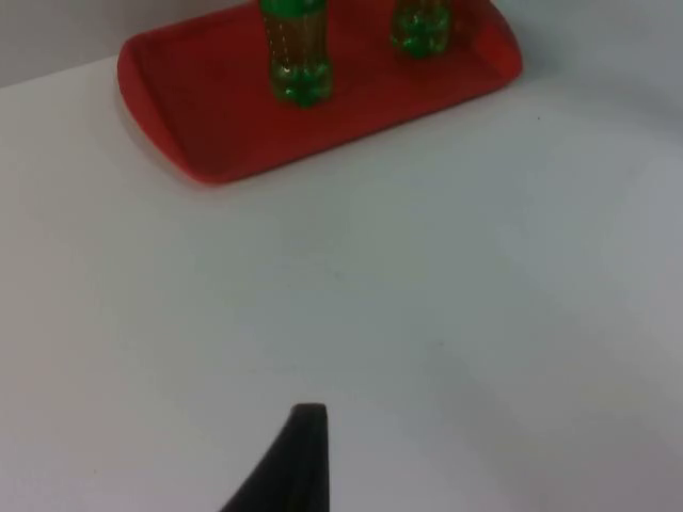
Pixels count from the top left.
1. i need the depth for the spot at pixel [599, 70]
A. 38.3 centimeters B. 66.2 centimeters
B
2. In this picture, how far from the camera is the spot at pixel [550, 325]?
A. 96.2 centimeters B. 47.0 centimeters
B
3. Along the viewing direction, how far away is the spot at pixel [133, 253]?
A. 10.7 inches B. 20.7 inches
B
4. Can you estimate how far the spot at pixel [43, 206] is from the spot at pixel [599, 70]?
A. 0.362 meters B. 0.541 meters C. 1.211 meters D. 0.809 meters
B
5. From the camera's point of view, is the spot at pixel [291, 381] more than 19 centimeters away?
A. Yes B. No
A
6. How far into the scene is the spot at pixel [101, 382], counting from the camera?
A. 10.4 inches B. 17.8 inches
B
